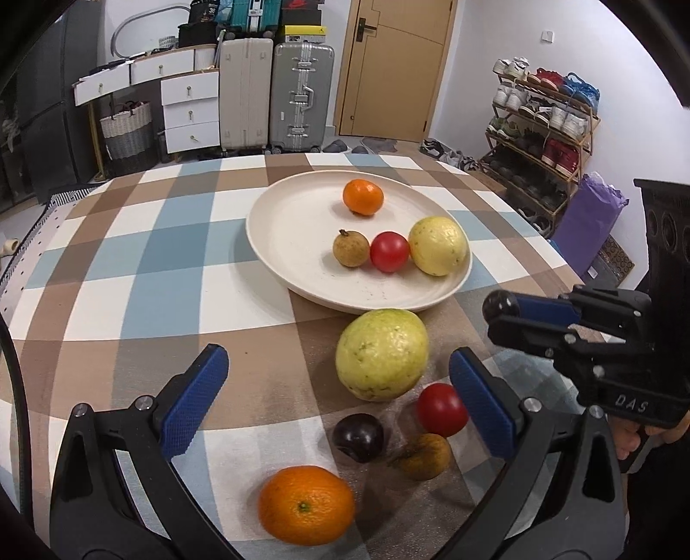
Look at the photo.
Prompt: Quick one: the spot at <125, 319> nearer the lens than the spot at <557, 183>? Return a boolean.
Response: true

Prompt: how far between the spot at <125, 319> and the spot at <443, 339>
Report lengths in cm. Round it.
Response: 26 centimetres

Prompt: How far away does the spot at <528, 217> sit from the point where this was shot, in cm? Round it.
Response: 139 centimetres

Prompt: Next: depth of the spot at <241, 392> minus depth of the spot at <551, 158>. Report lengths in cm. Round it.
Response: -95 centimetres

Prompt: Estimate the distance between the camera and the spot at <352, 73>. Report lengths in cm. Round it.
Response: 216 centimetres

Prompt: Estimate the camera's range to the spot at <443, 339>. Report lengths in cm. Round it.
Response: 20 centimetres

